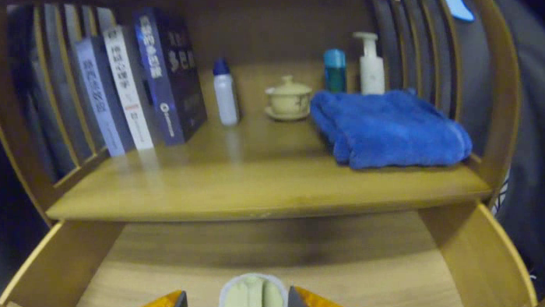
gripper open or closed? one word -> Open
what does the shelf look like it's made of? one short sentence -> The shelf looks like it's made of wood.
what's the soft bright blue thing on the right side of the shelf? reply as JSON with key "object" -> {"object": "towel"}
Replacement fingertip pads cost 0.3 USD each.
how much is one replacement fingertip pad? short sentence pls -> One replacement fingertip pad costs 0.3 USD.
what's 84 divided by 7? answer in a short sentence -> 84 divided by 7 is 12.
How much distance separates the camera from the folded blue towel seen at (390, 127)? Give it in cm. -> about 28.9 centimeters
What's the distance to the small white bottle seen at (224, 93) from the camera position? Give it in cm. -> about 46.0 centimeters
